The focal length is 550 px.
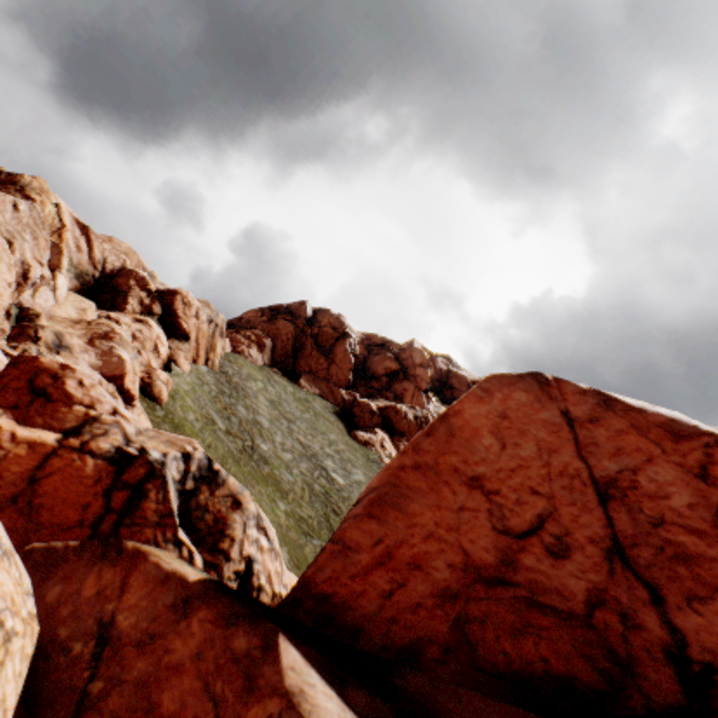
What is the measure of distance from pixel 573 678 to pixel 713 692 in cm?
351

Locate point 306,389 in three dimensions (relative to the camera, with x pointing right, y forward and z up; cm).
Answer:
(-647, 6582, -329)

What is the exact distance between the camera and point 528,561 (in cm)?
1806

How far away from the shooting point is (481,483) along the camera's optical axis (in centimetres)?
1926

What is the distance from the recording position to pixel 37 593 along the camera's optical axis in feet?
40.5

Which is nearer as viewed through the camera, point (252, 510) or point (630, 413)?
point (252, 510)

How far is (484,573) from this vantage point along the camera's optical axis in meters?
17.9

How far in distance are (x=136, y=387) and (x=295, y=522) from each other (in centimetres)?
1374

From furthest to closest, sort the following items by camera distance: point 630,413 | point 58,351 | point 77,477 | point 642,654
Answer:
point 58,351 > point 630,413 > point 642,654 > point 77,477

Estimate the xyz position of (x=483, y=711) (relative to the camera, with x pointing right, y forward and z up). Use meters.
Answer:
(2.55, 13.06, -7.40)

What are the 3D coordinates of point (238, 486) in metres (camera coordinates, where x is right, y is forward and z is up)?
(-4.11, 18.97, -4.17)

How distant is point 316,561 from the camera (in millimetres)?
17697

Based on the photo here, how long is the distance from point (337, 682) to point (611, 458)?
12.5 m

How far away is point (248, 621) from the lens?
11987 mm

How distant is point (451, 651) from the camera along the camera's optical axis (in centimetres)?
1670

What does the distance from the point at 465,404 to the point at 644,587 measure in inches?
286

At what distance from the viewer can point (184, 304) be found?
4734 cm

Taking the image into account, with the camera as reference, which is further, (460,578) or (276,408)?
(276,408)

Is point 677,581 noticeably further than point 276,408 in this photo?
No

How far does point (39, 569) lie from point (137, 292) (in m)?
34.9

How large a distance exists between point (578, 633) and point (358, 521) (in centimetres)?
667

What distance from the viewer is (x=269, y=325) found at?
6965 cm

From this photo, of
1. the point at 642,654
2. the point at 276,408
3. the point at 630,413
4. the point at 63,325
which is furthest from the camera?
the point at 276,408
